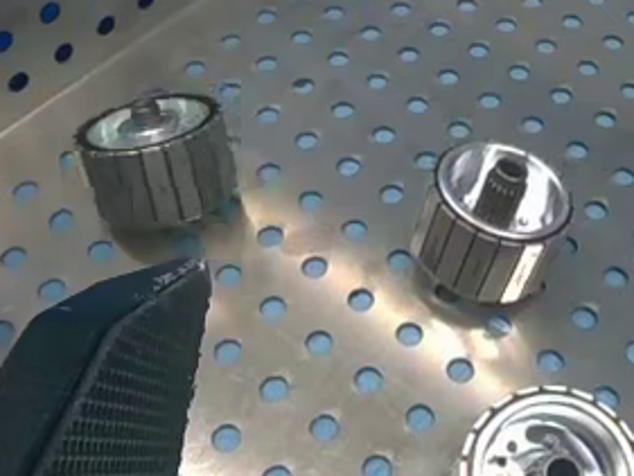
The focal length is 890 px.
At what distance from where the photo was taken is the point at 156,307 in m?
0.09

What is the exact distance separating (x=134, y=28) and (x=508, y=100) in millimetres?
123

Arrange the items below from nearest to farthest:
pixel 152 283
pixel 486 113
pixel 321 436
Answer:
1. pixel 152 283
2. pixel 321 436
3. pixel 486 113

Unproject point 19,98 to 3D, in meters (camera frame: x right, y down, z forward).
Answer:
(-0.087, -0.042, 0.272)

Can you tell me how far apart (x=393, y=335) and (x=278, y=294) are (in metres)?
0.03

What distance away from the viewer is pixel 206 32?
300 millimetres

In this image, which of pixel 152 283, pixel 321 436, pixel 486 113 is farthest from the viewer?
pixel 486 113

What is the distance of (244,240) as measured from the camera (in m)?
0.25

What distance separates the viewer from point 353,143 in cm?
27.1

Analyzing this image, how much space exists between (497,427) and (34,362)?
0.429 feet

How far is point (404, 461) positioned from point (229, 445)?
42 mm

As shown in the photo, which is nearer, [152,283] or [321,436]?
[152,283]

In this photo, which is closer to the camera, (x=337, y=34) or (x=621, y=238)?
(x=621, y=238)

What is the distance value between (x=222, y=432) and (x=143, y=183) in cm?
6.6

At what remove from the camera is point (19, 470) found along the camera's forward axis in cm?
6.5

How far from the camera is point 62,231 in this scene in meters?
0.25

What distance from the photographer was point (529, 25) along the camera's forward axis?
0.985 feet

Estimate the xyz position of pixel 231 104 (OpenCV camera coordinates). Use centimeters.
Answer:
(-2.6, -4.1, 28.0)

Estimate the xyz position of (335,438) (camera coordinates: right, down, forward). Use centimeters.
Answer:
(0.5, 4.8, 21.8)

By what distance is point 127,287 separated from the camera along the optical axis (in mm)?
91

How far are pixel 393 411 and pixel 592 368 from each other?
5.3 centimetres

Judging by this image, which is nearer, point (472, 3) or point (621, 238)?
point (621, 238)

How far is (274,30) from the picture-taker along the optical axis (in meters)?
0.30
